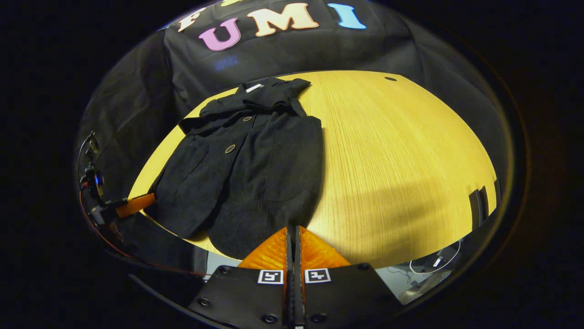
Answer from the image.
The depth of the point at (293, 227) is 143 mm.
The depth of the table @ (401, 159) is 172 mm.
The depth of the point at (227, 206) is 178 mm.
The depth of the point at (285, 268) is 79 mm.
